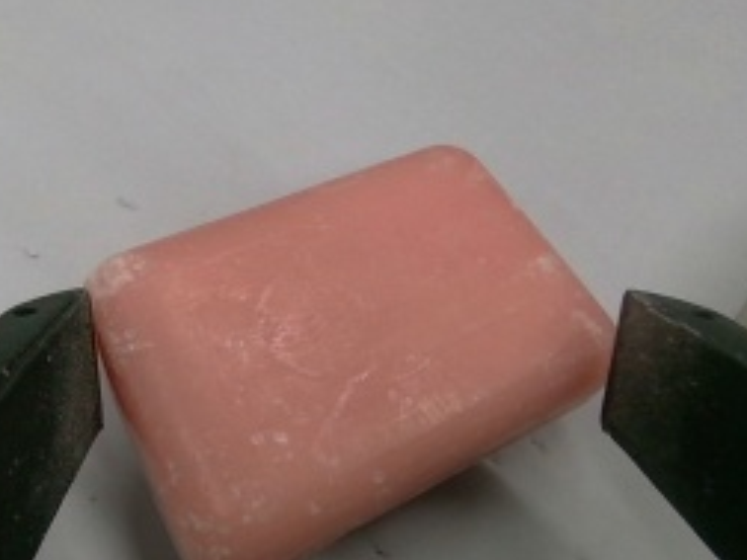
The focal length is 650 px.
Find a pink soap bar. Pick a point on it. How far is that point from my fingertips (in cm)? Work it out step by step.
Where the fingertips would meet: at (349, 339), depth: about 11.2 cm
Pink soap bar: at (357, 330), depth: about 8.4 cm
Forward = object depth - fingertip depth = 8.4 - 11.2 = -2.8 cm
Right of the fingertips: about -0.1 cm
Down from the fingertips: about -0.3 cm
Total distance = sqrt(forward^2 + right^2 + down^2) = sqrt((-2.8)^2 + (-0.1)^2 + (-0.3)^2) = 2.8 cm
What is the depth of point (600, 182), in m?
0.16
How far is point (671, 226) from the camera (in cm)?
15.3
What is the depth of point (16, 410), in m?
0.07
